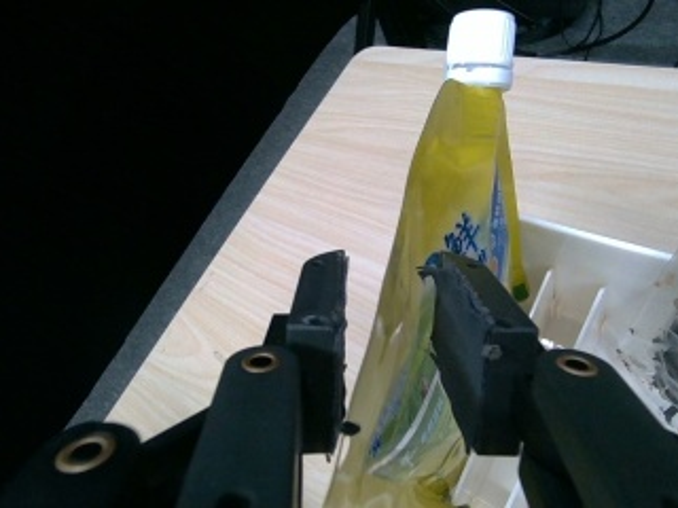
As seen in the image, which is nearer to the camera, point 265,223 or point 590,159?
point 590,159

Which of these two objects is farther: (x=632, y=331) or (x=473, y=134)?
(x=632, y=331)

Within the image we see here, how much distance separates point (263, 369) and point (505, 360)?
3.8 cm

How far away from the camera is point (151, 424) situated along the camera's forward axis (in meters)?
0.37

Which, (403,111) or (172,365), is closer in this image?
(172,365)

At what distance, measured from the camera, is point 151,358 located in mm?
407

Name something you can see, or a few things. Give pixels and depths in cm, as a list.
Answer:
- yellow-green bottle [435,189]: 11.1 cm

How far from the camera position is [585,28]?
3.975 ft

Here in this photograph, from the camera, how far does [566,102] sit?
359 mm

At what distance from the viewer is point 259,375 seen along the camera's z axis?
0.224ft

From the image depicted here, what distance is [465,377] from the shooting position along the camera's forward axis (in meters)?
0.08

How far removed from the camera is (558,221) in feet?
1.03

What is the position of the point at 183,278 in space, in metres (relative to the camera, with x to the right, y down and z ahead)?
(-0.459, 0.072, 1.358)

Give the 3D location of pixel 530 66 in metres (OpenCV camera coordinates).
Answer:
(0.164, -0.161, 0.391)

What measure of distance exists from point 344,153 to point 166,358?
0.799ft

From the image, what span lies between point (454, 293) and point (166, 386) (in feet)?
1.17

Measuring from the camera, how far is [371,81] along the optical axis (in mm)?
463

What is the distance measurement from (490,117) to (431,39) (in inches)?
52.97
